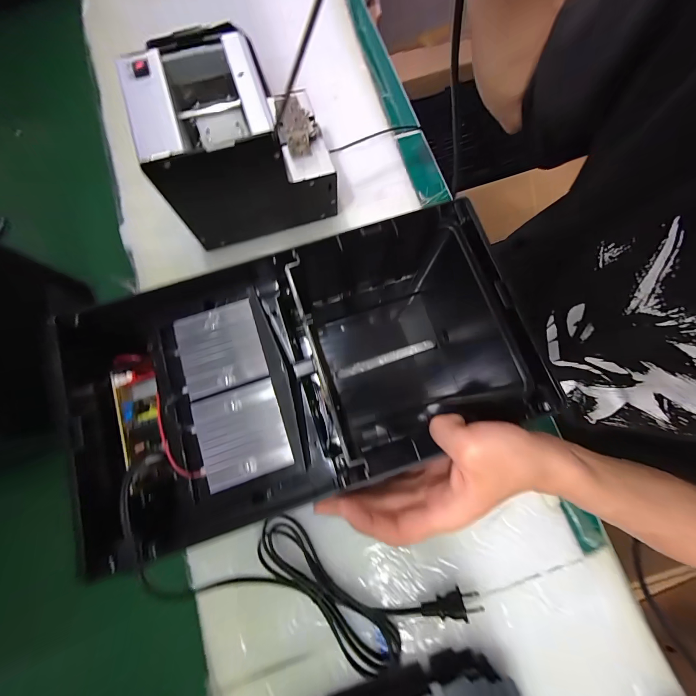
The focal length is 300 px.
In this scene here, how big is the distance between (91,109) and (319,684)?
1.222m

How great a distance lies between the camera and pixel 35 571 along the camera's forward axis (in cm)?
42.9

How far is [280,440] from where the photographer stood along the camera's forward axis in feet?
0.782

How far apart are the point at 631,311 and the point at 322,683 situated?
424mm

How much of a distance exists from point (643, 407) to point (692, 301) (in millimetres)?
114

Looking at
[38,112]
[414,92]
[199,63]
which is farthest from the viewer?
[414,92]

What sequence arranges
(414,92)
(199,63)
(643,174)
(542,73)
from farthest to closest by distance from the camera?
(414,92), (199,63), (542,73), (643,174)

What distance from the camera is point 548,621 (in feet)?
1.013

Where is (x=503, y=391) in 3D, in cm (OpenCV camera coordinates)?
(17.4, 4.9, 33.4)

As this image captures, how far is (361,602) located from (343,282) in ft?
1.122

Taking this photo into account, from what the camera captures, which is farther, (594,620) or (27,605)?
(27,605)

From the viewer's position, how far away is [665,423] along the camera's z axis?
9.42 inches

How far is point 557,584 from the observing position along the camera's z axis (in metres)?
0.312

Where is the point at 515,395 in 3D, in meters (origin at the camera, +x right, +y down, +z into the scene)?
(0.184, 0.052, 0.329)

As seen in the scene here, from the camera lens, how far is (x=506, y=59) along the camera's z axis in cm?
25.9

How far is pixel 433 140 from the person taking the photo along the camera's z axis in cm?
88.1

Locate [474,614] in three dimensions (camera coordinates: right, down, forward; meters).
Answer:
(0.122, 0.258, 0.289)

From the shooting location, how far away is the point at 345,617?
29.5cm

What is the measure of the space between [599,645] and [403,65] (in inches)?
50.15

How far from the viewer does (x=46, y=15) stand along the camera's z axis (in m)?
0.566

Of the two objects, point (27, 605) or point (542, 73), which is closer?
point (542, 73)

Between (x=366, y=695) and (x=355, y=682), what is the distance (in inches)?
0.60

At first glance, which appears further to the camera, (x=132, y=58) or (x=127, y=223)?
(x=127, y=223)
